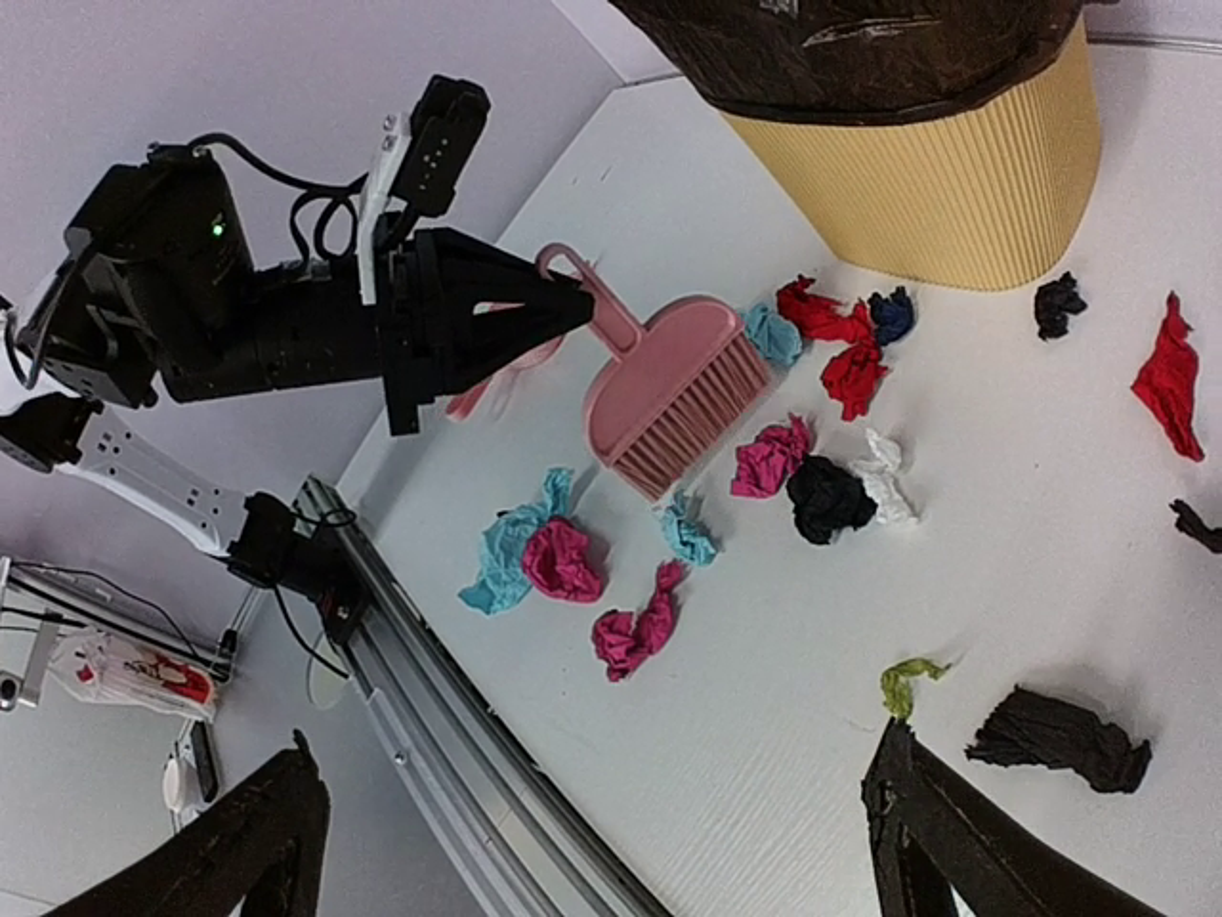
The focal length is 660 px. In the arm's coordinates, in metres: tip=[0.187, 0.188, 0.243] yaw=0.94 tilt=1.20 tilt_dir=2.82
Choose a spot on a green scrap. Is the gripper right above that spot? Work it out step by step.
Green scrap: at (898, 679)
Going straight down, the gripper lands at: (926, 810)
Error right in the picture ≈ -0.003 m
Error up in the picture ≈ 0.068 m
Picture right, in the arm's axes = (cos(yaw), sin(yaw)) = (cos(0.94), sin(0.94)) = (0.590, 0.808)
Picture up, in the arm's axes = (-sin(yaw), cos(yaw)) = (-0.808, 0.590)
Move = error right * picture right + error up * picture up = -0.003 * (0.590, 0.808) + 0.068 * (-0.808, 0.590) = (-0.057, 0.038) m
Target = tip + move = (0.187, 0.188) + (-0.057, 0.038) = (0.130, 0.226) m
Length of the move = sqrt((-0.057)^2 + 0.038^2) = 0.069 m
Lined up (within 0.02 m)? 0.069 >= 0.02, so no
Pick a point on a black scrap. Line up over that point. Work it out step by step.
Black scrap: at (1033, 726)
Going straight down, the gripper lands at: (926, 810)
Error right in the picture ≈ 0.058 m
Error up in the picture ≈ 0.024 m
Picture right, in the arm's axes = (cos(yaw), sin(yaw)) = (cos(0.94), sin(0.94)) = (0.590, 0.808)
Picture up, in the arm's axes = (-sin(yaw), cos(yaw)) = (-0.808, 0.590)
Move = error right * picture right + error up * picture up = 0.058 * (0.590, 0.808) + 0.024 * (-0.808, 0.590) = (0.015, 0.061) m
Target = tip + move = (0.187, 0.188) + (0.015, 0.061) = (0.202, 0.249) m
Length of the move = sqrt(0.015^2 + 0.061^2) = 0.063 m
Lined up before the move (within 0.02 m)? 0.063 >= 0.02, so no
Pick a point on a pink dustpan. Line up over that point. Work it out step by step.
Pink dustpan: at (684, 373)
Going straight down, the gripper lands at: (926, 810)
Error right in the picture ≈ -0.058 m
Error up in the picture ≈ 0.239 m
Picture right, in the arm's axes = (cos(yaw), sin(yaw)) = (cos(0.94), sin(0.94)) = (0.590, 0.808)
Picture up, in the arm's axes = (-sin(yaw), cos(yaw)) = (-0.808, 0.590)
Move = error right * picture right + error up * picture up = -0.058 * (0.590, 0.808) + 0.239 * (-0.808, 0.590) = (-0.227, 0.094) m
Target = tip + move = (0.187, 0.188) + (-0.227, 0.094) = (-0.040, 0.282) m
Length of the move = sqrt((-0.227)^2 + 0.094^2) = 0.246 m
Lined up before the move (within 0.02 m)? 0.246 >= 0.02, so no
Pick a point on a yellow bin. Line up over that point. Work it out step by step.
Yellow bin: at (969, 199)
Going straight down, the gripper lands at: (926, 810)
Error right in the picture ≈ 0.127 m
Error up in the picture ≈ 0.267 m
Picture right, in the arm's axes = (cos(yaw), sin(yaw)) = (cos(0.94), sin(0.94)) = (0.590, 0.808)
Picture up, in the arm's axes = (-sin(yaw), cos(yaw)) = (-0.808, 0.590)
Move = error right * picture right + error up * picture up = 0.127 * (0.590, 0.808) + 0.267 * (-0.808, 0.590) = (-0.141, 0.260) m
Target = tip + move = (0.187, 0.188) + (-0.141, 0.260) = (0.046, 0.448) m
Length of the move = sqrt((-0.141)^2 + 0.260^2) = 0.296 m
Lined up before the move (within 0.02 m)? 0.296 >= 0.02, so no
